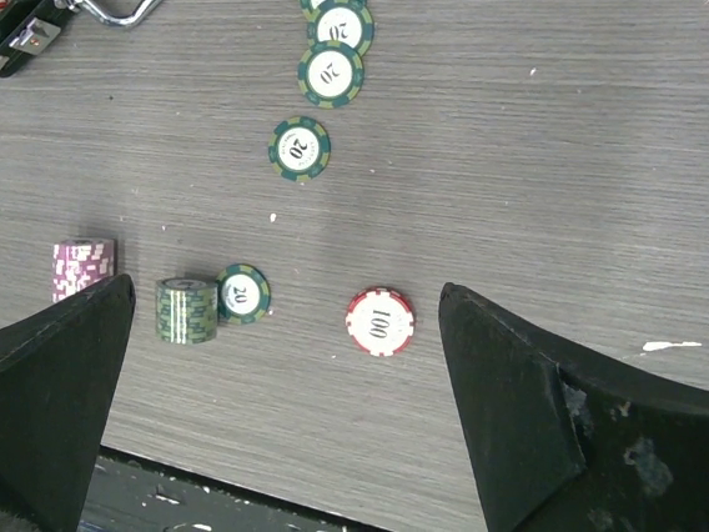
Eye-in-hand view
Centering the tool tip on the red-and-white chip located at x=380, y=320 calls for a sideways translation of 0.055 m right.
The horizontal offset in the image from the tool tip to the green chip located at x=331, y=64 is 0.026 m right.
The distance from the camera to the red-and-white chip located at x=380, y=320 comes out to 0.325 m.
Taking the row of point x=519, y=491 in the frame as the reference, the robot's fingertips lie above it.
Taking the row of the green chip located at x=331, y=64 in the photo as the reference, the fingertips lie below it.
